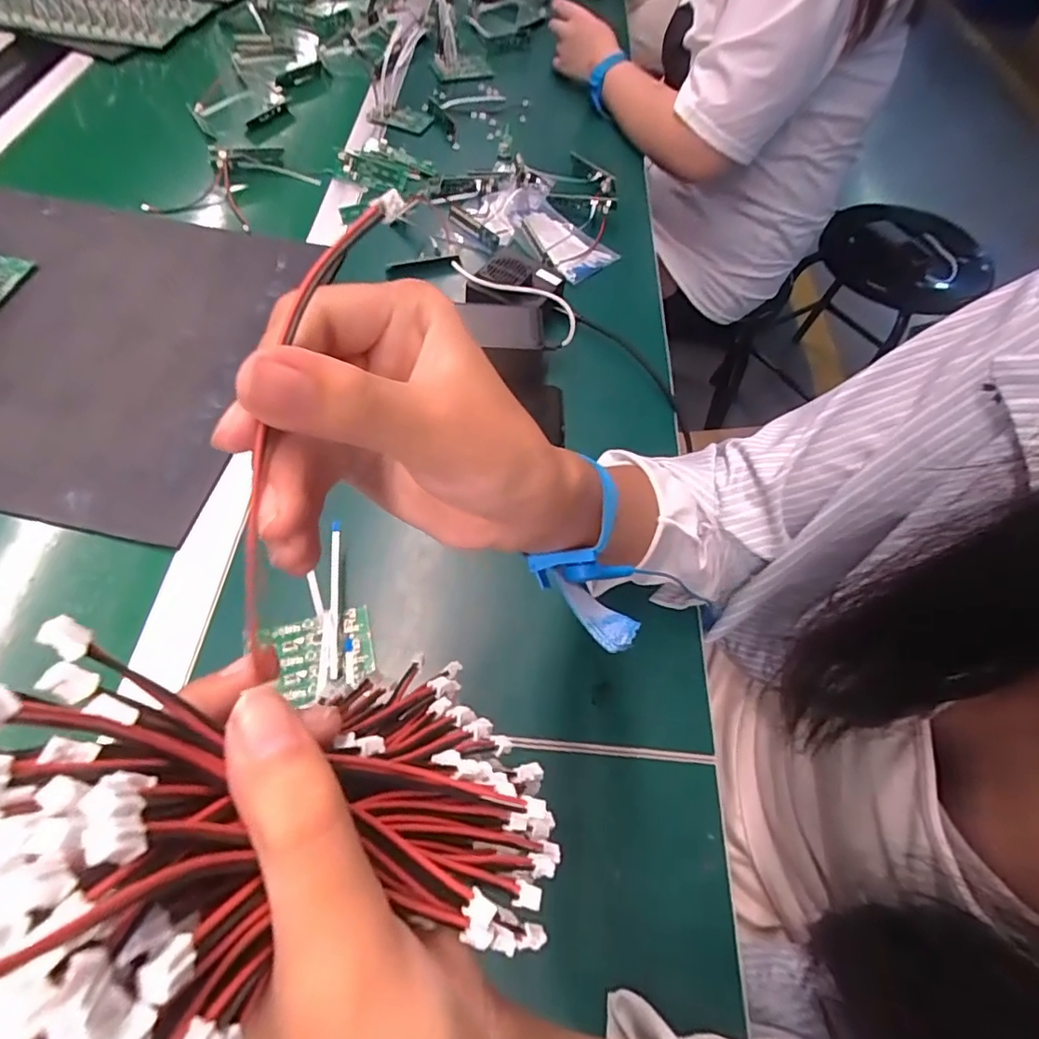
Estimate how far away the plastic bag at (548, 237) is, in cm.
64.6
